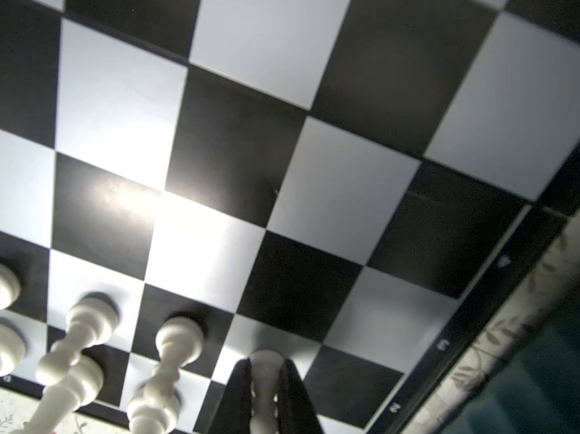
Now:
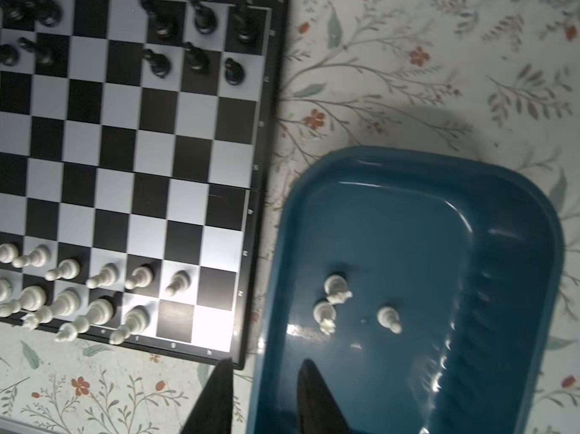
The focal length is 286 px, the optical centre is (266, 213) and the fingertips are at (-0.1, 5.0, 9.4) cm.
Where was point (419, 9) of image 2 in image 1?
out of view
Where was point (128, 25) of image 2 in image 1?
out of view
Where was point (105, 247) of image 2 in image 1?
[87, 256]
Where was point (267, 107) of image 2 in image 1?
out of view
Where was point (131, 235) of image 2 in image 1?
[157, 243]
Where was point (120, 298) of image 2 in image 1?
[120, 361]
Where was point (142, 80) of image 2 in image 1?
out of view
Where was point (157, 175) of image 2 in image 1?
[266, 96]
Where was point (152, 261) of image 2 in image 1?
[204, 311]
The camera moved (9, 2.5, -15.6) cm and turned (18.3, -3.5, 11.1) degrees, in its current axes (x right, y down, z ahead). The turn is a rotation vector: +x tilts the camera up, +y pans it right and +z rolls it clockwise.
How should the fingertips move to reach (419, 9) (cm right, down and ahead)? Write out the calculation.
Same point in image 1: out of view, so can't triangulate
Depth ≈ 21.9 cm
Right of the camera ≈ 11.7 cm
Down from the camera ≈ -14.7 cm
Offset = (right, down, depth) - fingertips = (11.7, -14.7, 21.9) - (-0.1, 5.0, 9.4) = (11.8, -19.7, 12.5) cm
Would the fingertips close on that exact spot? no
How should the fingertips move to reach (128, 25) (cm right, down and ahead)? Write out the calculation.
Same point in image 1: out of view, so can't triangulate
Depth ≈ 22.6 cm
Right of the camera ≈ -10.9 cm
Down from the camera ≈ -14.0 cm
Offset = (right, down, depth) - fingertips = (-10.9, -14.0, 22.6) - (-0.1, 5.0, 9.4) = (-10.8, -19.0, 13.2) cm
Would the fingertips close on that exact spot? no
